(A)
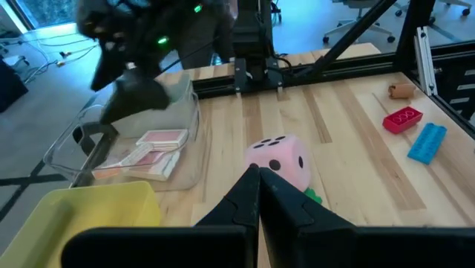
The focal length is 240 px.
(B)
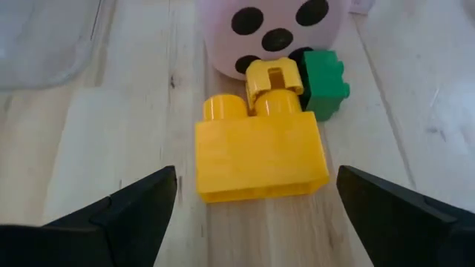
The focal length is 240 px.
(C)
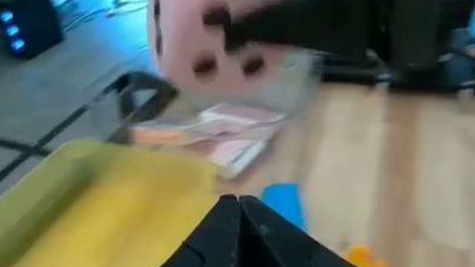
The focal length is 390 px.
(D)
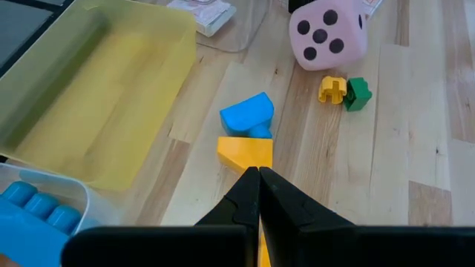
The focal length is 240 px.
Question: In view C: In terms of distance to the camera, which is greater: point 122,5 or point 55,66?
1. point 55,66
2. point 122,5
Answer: 2

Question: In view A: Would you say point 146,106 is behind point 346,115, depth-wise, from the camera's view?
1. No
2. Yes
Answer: 1

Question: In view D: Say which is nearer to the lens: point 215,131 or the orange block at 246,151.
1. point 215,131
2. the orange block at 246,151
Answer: 2

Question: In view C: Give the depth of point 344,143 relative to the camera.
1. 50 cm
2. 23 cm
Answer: 1

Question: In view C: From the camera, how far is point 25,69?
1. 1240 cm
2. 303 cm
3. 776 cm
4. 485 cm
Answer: 2

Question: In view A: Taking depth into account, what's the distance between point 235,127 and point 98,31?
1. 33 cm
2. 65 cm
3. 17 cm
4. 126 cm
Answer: 1

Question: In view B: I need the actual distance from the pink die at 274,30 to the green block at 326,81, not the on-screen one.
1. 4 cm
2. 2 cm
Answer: 1

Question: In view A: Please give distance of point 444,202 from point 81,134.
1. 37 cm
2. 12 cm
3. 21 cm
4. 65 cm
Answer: 4

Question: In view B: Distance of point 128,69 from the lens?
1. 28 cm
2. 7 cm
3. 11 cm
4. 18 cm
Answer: 4

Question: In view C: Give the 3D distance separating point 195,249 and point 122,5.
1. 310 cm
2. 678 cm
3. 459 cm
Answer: 3

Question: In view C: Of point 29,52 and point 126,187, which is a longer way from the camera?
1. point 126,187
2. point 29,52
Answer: 2

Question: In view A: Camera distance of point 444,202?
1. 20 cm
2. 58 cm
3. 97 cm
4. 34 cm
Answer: 4

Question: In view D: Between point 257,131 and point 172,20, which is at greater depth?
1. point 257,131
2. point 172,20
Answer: 2

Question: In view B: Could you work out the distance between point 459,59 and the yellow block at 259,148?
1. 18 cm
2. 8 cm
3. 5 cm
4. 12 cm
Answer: 1

